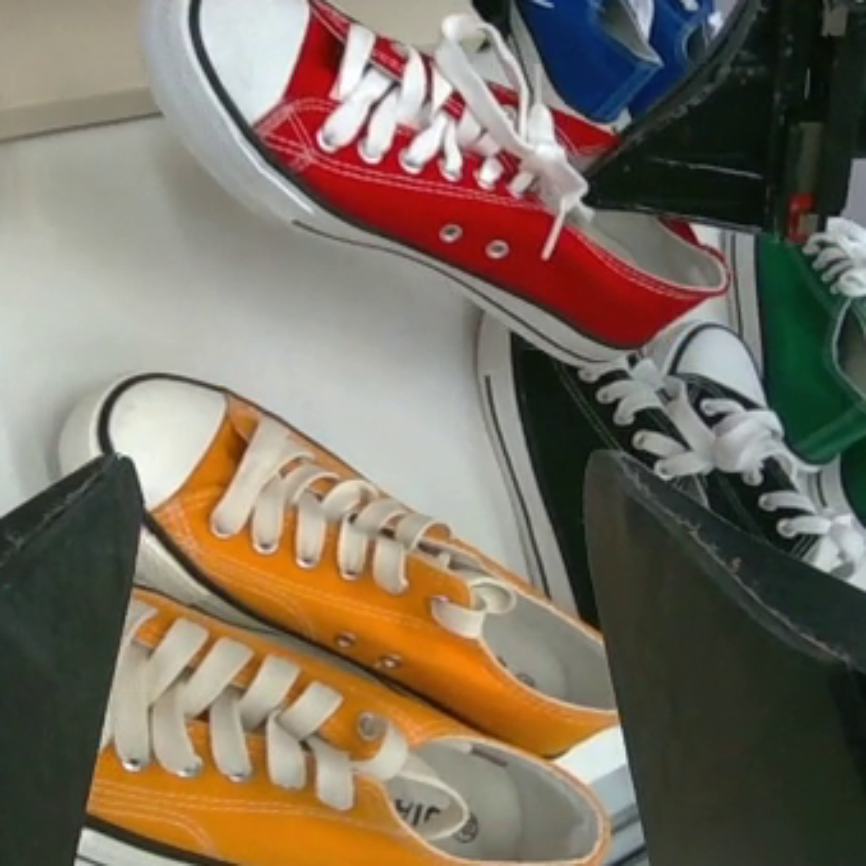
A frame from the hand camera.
- Someone faces the lens and wants the orange shoe near (269, 535). Starting from the black shoe near (683, 402), which way should they reach, their left or right?
= right
- If the black shoe near (683, 402) is to end up where the orange shoe near (269, 535) is now, must it go right or left in the camera view?
= left
